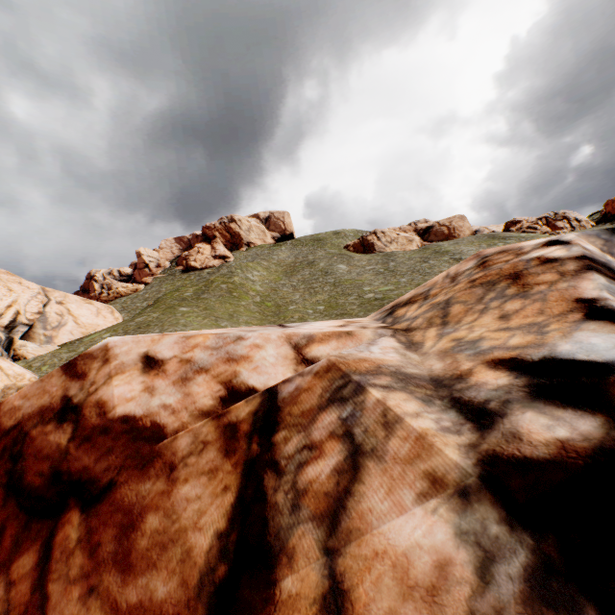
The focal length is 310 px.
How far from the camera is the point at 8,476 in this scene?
3.96m

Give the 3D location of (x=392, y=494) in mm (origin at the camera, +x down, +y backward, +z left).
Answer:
(1428, -2350, -650)

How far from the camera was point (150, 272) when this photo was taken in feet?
258

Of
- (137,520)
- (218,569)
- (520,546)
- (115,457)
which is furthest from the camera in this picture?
(115,457)

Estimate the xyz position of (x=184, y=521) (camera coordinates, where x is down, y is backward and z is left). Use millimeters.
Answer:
(2100, -3020, 1203)

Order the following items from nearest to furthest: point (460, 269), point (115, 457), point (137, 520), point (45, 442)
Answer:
1. point (137, 520)
2. point (115, 457)
3. point (45, 442)
4. point (460, 269)

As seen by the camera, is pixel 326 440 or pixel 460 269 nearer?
pixel 326 440

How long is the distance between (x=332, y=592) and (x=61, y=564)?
10.2 feet

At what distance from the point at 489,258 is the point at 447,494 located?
4599mm

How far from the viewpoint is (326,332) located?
4.73 m

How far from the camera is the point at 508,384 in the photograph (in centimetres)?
278

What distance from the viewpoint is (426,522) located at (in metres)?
2.10

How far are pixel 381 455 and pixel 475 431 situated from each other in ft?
2.55

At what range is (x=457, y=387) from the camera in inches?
120

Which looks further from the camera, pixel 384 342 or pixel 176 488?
pixel 384 342

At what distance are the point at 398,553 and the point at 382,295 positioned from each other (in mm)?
32641

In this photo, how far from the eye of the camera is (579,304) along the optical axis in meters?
3.30

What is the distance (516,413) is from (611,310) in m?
1.64

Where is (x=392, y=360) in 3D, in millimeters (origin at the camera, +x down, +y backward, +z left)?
(633, -3648, -1009)

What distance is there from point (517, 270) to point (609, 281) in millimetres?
1017

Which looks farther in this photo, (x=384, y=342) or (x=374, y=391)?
(x=384, y=342)

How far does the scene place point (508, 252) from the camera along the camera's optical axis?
5.36 metres

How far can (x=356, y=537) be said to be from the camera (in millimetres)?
2289
